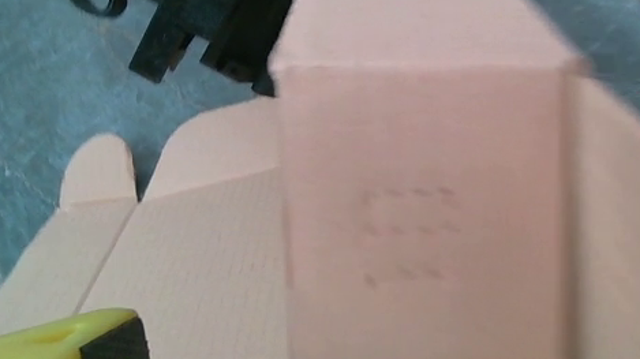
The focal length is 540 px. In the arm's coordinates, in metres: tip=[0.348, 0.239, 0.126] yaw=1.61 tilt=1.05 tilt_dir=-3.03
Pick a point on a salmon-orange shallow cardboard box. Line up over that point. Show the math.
Salmon-orange shallow cardboard box: pixel (420, 75)
Where the gripper would land: (403, 334)
Error right in the picture ≈ 0.009 m
Error up in the picture ≈ 0.019 m
Picture right, in the arm's axes = (cos(yaw), sin(yaw)) = (cos(1.61), sin(1.61)) = (-0.039, 0.999)
Picture up, in the arm's axes = (-sin(yaw), cos(yaw)) = (-0.999, -0.039)
Move = error right × picture right + error up × picture up = 0.009 × (-0.039, 0.999) + 0.019 × (-0.999, -0.039) = (-0.019, 0.008) m
Target = tip + move = (0.348, 0.239) + (-0.019, 0.008) = (0.329, 0.247) m
Length of the move = √((-0.019)² + 0.008²) = 0.021 m
Lined up before the move (within 0.02 m)? 0.021 ≥ 0.02, so no
